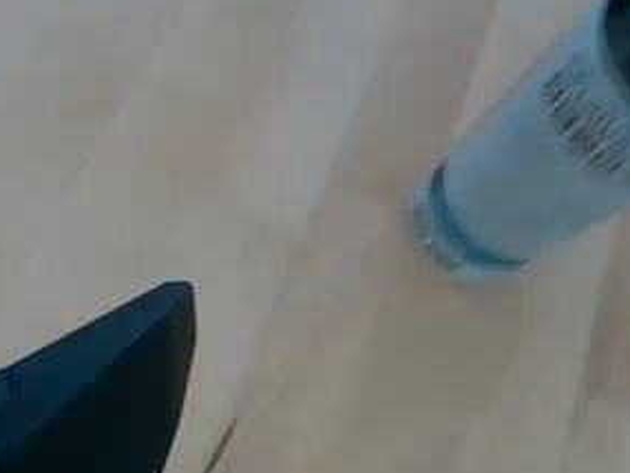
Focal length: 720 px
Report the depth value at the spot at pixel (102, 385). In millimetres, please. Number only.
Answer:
78
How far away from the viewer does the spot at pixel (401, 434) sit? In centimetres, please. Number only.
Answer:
30
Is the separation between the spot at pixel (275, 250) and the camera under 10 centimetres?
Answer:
no
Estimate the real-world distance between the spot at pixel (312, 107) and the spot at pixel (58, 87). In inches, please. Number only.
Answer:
4
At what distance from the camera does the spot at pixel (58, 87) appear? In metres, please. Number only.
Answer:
0.30
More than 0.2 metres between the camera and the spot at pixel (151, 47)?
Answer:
yes
